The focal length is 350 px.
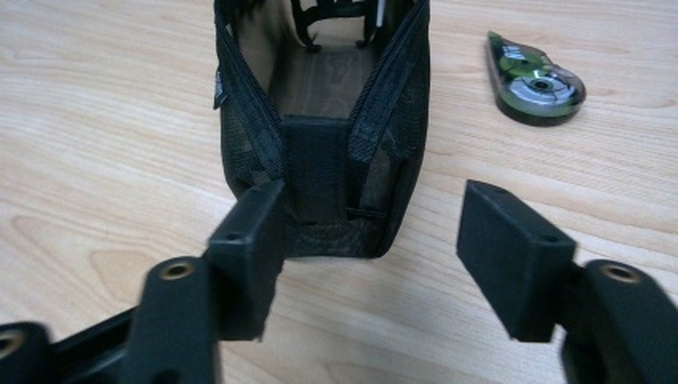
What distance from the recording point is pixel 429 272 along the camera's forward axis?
0.155m

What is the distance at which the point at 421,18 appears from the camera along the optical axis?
139 millimetres

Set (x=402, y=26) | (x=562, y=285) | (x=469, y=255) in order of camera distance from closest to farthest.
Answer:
(x=562, y=285), (x=469, y=255), (x=402, y=26)

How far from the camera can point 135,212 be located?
186mm

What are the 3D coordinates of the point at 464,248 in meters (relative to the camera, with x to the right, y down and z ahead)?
(0.036, 0.016, 0.098)

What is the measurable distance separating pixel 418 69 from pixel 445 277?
88 mm

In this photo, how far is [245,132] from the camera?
4.24 inches

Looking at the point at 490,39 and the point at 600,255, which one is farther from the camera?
the point at 490,39

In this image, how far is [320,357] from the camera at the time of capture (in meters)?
0.135

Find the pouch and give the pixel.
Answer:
(319,120)

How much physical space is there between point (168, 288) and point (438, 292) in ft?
0.385

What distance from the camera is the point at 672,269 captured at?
149 millimetres

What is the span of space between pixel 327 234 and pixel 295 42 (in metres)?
0.184

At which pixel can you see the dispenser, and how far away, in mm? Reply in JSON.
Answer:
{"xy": [534, 79], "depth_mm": 217}

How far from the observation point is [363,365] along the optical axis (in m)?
0.132

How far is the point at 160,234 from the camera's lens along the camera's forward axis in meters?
0.176

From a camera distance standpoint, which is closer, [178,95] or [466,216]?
[466,216]

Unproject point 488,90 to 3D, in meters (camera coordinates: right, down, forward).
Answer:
(0.102, -0.069, 0.236)

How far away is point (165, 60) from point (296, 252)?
228mm
